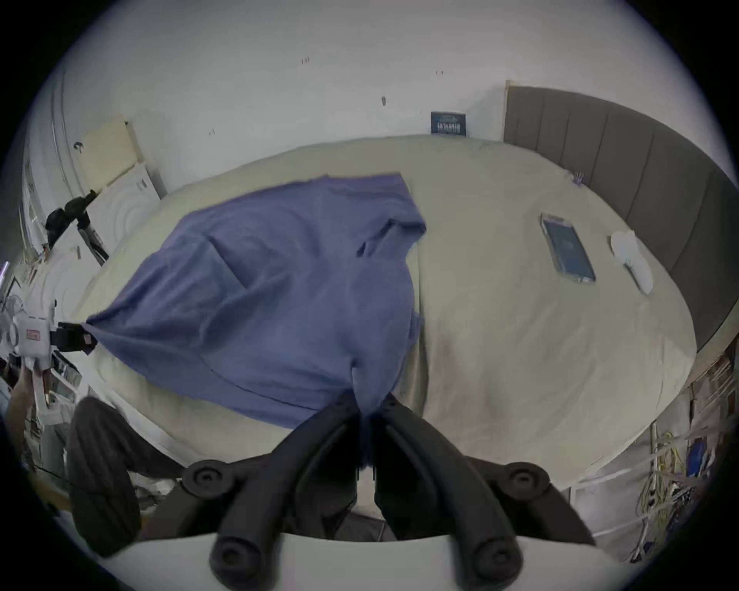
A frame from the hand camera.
How far is point [440, 334] from me, looking through this camera? In cm, please. Tell me briefly. That's 19.7 cm.
How far is point [241, 426] from me, looking through this camera? In cm, please. Tell me briefly. That's 16.1 cm.
How far is point [455, 375] from me, looking through this camera? In cm, please. Tell me briefly. That's 17.1 cm.
